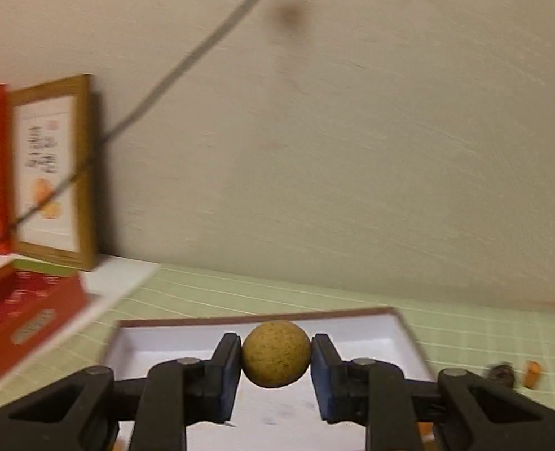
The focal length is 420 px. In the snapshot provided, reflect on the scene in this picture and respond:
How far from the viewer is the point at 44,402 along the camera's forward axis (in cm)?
7.5

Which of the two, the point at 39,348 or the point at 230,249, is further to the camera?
the point at 230,249

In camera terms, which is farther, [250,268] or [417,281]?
[250,268]

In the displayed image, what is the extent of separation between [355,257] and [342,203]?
8.2 cm

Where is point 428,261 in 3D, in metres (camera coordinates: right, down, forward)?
(0.211, 0.050, 0.556)

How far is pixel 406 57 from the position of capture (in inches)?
18.98

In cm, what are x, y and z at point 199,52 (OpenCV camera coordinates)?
(-11.5, -25.6, 57.4)

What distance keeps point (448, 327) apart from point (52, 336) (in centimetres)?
51.7

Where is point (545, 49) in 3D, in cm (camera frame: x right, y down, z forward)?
(33.3, -22.4, 41.1)

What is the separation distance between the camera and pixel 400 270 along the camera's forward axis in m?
0.57

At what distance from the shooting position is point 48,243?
2.321 ft

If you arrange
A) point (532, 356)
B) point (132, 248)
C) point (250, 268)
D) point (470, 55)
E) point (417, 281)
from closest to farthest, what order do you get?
point (532, 356)
point (470, 55)
point (417, 281)
point (250, 268)
point (132, 248)

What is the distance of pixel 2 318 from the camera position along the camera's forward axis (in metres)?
0.52

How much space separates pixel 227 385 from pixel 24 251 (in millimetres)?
814

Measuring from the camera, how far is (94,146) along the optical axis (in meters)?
0.69

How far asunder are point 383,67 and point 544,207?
281 millimetres

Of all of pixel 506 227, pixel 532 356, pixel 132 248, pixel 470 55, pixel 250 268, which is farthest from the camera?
pixel 132 248

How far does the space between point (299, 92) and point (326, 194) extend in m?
0.15

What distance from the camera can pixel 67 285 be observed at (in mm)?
522

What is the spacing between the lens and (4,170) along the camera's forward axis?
726 millimetres

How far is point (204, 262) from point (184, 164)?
167mm

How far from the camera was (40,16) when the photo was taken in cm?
65.2

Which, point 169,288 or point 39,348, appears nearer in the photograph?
point 39,348
